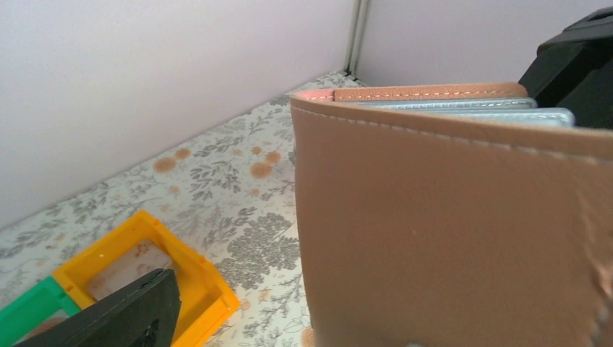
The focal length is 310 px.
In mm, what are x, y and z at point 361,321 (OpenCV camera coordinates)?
(16, 43, 91)

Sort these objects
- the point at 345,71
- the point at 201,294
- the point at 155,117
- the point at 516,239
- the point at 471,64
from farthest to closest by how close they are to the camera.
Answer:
the point at 345,71 → the point at 471,64 → the point at 155,117 → the point at 201,294 → the point at 516,239

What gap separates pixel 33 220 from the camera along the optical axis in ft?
1.608

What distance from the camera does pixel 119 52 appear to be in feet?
1.482

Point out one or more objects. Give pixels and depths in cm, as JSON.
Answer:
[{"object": "cover", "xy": [449, 231], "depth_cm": 6.1}]

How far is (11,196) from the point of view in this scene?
0.462 metres

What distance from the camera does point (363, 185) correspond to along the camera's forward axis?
0.075m

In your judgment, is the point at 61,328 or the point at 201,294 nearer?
the point at 61,328

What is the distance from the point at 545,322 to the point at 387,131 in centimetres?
4.3

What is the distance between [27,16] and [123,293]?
1.493 ft

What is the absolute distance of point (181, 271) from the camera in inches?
17.10

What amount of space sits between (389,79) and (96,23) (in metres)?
0.641

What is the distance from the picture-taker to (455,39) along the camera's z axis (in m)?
0.650

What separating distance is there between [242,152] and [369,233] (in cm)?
56.0

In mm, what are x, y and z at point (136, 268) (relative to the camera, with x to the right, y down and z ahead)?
(-224, 126, 407)

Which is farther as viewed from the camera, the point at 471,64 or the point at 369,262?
the point at 471,64

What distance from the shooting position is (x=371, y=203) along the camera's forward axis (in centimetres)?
7.4

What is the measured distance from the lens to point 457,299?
63 mm
